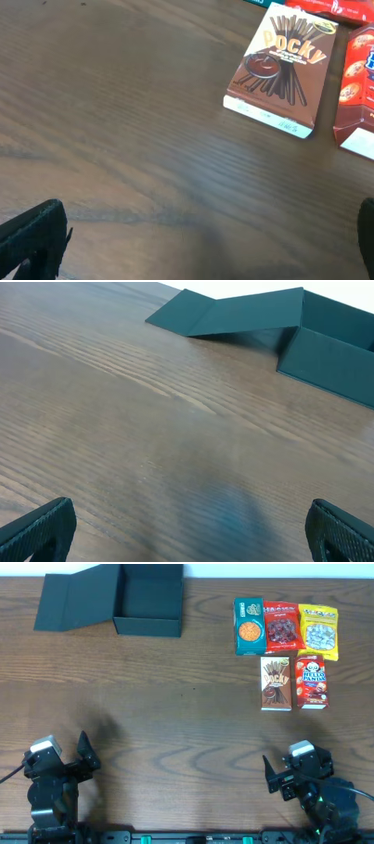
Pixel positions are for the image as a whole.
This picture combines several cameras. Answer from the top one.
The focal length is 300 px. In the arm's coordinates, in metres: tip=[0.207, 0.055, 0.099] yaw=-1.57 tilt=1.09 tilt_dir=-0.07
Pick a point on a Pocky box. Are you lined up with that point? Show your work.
Pocky box: at (283, 68)
Spot straight below the gripper: (182, 279)
Gap right in the picture ≈ 0.076 m
Gap up in the picture ≈ 0.162 m
Picture right, in the arm's axes = (cos(yaw), sin(yaw)) = (cos(-1.57), sin(-1.57)) = (0.001, -1.000)
Picture up, in the arm's axes = (-sin(yaw), cos(yaw)) = (1.000, 0.001)
Move = gap right × picture right + gap up × picture up = 0.076 × (0.001, -1.000) + 0.162 × (1.000, 0.001) = (0.162, -0.076) m
New position = tip + move = (0.207, 0.055) + (0.162, -0.076) = (0.369, -0.021) m
Length of the move = √(0.162² + (-0.076)²) = 0.179 m
Lined up (within 0.02 m)? 0.179 ≥ 0.02, so no
